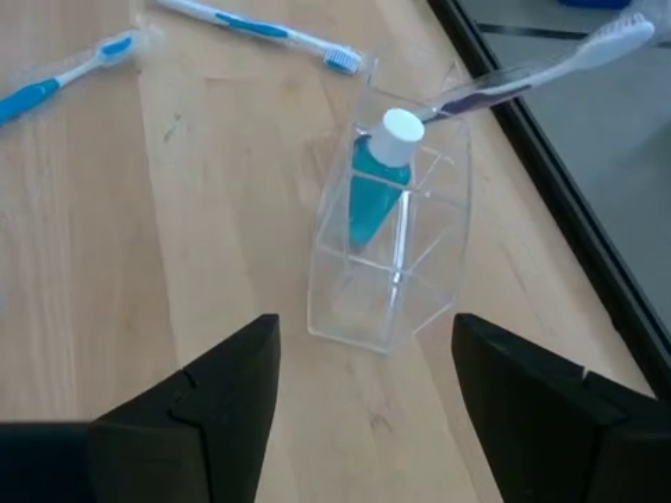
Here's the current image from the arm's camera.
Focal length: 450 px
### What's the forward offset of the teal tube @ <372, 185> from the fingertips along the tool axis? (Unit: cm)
15.1

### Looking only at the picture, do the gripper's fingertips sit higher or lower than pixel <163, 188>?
lower

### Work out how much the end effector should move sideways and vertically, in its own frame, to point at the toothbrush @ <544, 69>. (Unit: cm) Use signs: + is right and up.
(10.6, 6.4)

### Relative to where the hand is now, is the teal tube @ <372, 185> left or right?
right

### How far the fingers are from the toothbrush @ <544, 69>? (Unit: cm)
20.2

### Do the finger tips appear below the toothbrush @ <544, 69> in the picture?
yes

